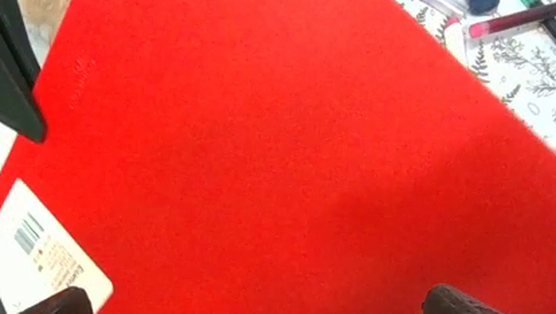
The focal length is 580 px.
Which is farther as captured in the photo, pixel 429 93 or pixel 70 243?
pixel 70 243

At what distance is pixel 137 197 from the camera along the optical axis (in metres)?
0.267

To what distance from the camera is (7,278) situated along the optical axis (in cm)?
36.4

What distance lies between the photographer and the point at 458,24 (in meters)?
0.439

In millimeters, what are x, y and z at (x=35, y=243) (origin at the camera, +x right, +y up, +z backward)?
(-133, -47, -309)

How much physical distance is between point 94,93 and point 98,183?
4.3 centimetres

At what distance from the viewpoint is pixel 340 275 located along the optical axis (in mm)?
229

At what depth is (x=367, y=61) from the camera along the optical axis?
0.674ft

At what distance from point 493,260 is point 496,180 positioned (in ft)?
0.094

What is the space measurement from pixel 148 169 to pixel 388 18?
0.403 feet

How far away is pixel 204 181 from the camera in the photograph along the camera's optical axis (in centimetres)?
24.8

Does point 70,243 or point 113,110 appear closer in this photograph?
point 113,110

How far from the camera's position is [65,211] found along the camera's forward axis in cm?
29.1

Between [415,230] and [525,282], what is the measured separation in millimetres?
41

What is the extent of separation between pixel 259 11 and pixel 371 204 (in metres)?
0.081

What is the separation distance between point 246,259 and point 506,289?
0.345 ft

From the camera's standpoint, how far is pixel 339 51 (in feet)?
0.685

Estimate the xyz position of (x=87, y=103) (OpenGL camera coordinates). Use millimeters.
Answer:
(-86, 23, -265)

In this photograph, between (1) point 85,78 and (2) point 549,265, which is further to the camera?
(1) point 85,78

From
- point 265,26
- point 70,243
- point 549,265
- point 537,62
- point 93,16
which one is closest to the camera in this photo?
point 549,265

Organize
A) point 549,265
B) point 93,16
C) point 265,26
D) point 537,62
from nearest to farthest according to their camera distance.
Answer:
point 549,265 < point 265,26 < point 93,16 < point 537,62

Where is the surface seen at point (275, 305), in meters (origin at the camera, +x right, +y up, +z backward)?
(-0.001, -0.065, -0.248)

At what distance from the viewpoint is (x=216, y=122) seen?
0.237 m
